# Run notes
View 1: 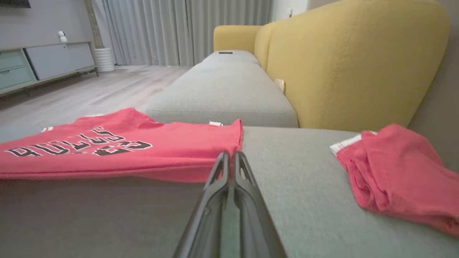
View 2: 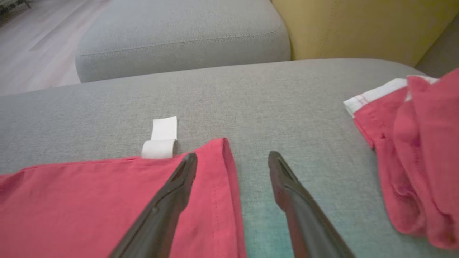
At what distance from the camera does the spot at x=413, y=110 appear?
It's about 5.0 in away.

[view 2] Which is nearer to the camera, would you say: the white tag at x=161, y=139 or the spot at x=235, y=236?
The spot at x=235, y=236 is closest.

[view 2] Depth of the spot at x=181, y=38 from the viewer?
The spot at x=181, y=38 sits about 15.6 in away.

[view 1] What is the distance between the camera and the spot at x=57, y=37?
About 90.1 in.

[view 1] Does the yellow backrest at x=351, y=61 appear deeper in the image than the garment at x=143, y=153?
Yes.

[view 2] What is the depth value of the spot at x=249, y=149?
Looks like 6.4 in.

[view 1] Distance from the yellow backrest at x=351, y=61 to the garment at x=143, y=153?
Roughly 20.6 in.

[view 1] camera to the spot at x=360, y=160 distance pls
I'd say 9.2 in.

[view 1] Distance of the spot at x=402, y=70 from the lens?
The spot at x=402, y=70 sits about 17.1 in away.

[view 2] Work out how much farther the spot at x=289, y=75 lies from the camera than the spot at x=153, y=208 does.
The gap is 7.0 in.

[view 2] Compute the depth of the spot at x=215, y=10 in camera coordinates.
Around 17.1 in.

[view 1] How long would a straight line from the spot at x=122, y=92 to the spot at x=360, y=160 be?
It comes to 89.3 in.

